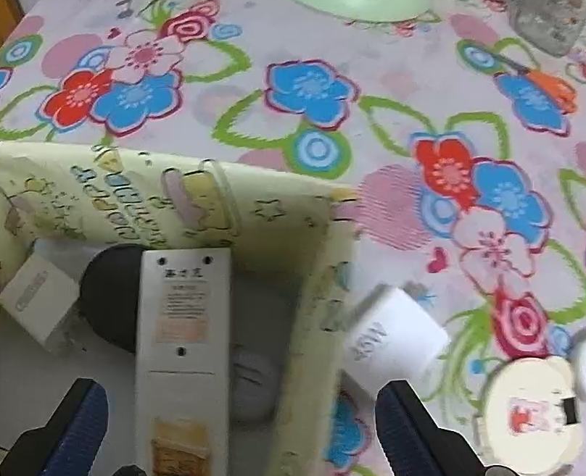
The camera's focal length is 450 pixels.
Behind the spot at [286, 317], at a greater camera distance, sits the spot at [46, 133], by 6.2 cm.
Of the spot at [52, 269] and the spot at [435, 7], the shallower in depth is the spot at [52, 269].
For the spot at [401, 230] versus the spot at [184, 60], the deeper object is the spot at [184, 60].
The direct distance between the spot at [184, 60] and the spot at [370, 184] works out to 19.0 cm.
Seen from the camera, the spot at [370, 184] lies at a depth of 30.0 cm.
